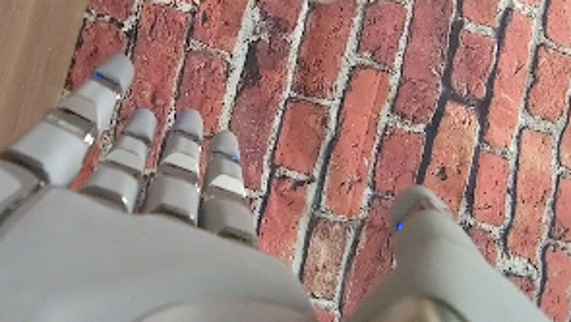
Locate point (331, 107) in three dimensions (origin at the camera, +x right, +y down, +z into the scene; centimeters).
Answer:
(5.7, -6.7, 57.3)

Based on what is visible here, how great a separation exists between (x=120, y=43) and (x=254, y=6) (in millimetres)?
173

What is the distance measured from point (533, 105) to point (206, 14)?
475mm

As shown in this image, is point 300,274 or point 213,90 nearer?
point 213,90

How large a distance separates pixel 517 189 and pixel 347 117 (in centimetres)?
26.5

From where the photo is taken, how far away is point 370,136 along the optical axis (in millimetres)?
589

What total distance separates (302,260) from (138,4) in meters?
0.368

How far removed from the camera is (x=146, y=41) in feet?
1.613

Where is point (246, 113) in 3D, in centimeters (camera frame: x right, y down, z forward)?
(-5.3, -5.8, 54.6)

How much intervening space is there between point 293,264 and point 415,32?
0.328 meters

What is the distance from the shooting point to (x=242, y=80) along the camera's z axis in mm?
539

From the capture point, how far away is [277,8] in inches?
21.33

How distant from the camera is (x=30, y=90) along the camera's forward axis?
0.352 metres

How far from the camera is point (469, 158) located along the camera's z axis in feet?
2.053

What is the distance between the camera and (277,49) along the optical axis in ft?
1.798

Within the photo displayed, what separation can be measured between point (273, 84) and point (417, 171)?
8.80 inches

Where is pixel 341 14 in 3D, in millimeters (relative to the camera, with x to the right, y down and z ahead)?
(70, -179, 561)

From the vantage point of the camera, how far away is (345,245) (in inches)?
23.74

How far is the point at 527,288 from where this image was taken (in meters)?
0.667
